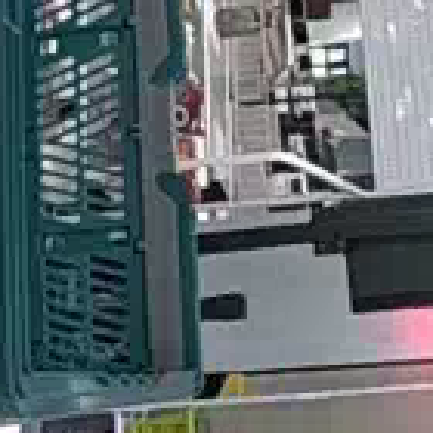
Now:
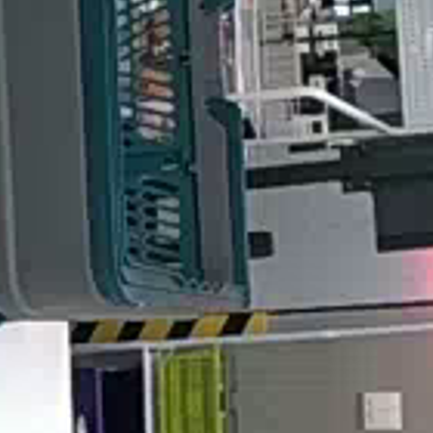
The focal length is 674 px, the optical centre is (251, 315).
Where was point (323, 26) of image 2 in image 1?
[300, 87]
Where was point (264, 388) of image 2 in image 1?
out of view
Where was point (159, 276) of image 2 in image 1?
[72, 381]
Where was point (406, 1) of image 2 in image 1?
[376, 68]
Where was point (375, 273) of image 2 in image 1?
[351, 334]
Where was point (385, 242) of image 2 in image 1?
[359, 304]
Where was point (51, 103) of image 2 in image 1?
out of view
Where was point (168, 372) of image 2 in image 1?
out of view
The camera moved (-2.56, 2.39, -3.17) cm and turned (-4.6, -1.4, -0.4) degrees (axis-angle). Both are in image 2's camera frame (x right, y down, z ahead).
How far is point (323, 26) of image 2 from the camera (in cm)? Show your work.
Same point in image 1: (300, 87)
Lens distortion: small
Without the rotation = (300, 87) rotated by (4.6, 1.4, 0.4) degrees = (320, 25)
Disparity in x = 320 - 323 = -3 px, too small to triangulate
Depth ≈ 825.9 cm
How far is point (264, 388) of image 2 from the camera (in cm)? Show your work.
Same point in image 1: out of view, so can't triangulate
Depth ≈ 234.7 cm
